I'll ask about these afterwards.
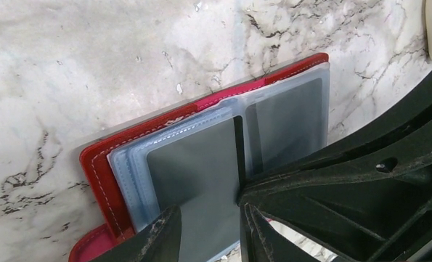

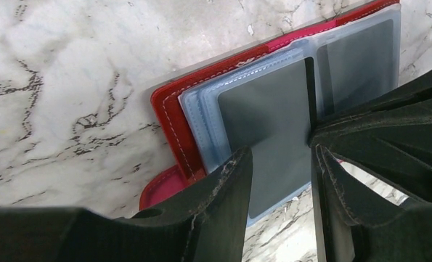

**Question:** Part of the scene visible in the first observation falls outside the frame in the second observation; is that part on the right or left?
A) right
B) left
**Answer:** A

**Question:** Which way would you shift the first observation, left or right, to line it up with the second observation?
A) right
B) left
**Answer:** A

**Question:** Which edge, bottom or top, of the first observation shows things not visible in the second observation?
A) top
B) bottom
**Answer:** A

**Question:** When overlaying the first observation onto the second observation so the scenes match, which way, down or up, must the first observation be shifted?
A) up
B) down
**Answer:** A

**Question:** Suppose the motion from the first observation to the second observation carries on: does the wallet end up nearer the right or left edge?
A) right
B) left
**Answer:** A

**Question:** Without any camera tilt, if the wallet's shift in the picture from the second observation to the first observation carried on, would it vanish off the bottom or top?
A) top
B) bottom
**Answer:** B

